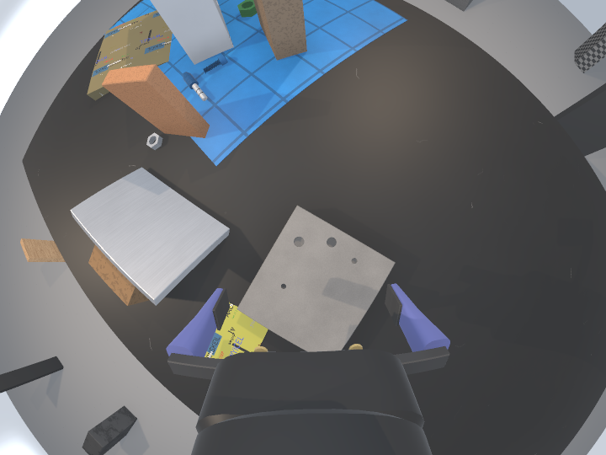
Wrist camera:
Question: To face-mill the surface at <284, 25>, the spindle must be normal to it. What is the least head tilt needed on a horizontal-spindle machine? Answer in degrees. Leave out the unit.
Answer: 0

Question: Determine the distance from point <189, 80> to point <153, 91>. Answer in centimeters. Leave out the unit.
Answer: 11.2

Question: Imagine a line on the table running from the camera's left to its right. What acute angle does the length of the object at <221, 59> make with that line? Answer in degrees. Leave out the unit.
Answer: 32

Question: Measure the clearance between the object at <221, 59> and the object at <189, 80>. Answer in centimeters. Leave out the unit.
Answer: 1.3

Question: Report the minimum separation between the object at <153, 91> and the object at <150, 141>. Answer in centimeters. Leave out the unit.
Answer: 0.6

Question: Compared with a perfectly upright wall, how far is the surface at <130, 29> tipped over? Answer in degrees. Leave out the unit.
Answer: 82

